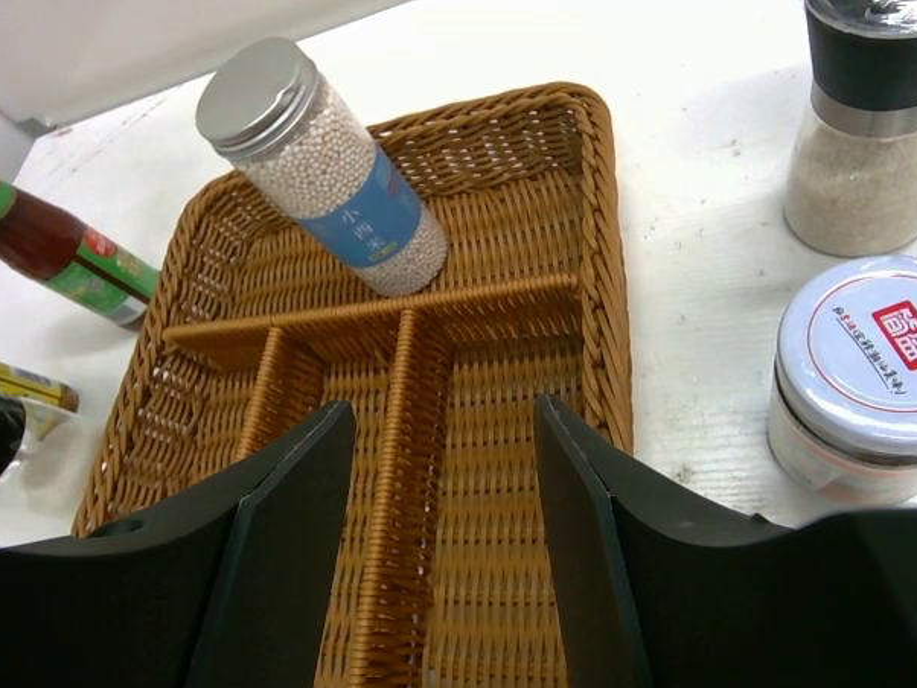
the tray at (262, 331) horizontal side vs hand: left
the white-lidded jar at (858, 422) fingertip range (inches): 4.8
the tray depth along approach from the fingertips (inches): 5.3
